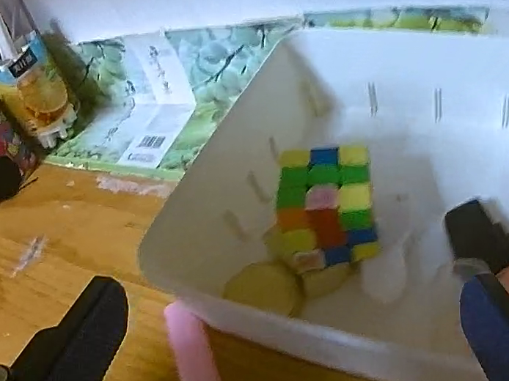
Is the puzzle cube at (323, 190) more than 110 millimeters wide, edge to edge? No
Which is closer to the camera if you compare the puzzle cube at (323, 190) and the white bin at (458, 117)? puzzle cube
